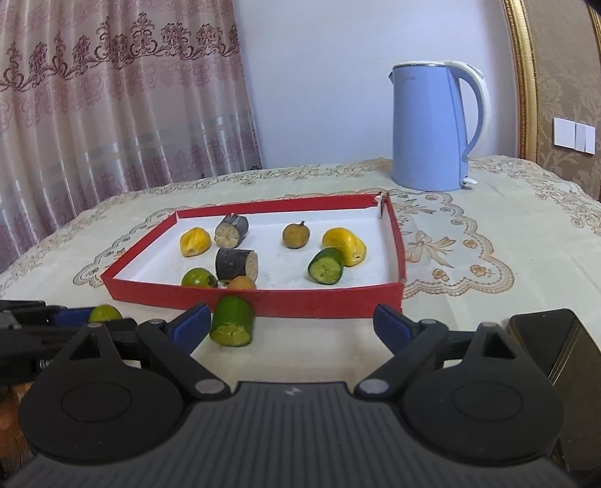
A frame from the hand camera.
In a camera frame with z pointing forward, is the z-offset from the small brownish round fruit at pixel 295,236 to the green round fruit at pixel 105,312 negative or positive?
negative
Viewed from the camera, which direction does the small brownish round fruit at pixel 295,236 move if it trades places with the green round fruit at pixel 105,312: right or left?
left
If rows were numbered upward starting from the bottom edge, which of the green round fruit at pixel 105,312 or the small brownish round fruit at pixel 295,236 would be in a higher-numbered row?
the small brownish round fruit
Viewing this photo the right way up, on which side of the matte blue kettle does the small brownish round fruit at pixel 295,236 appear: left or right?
left
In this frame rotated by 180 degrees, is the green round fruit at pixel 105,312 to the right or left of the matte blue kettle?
right
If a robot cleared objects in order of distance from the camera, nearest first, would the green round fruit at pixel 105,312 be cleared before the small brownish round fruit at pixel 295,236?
yes
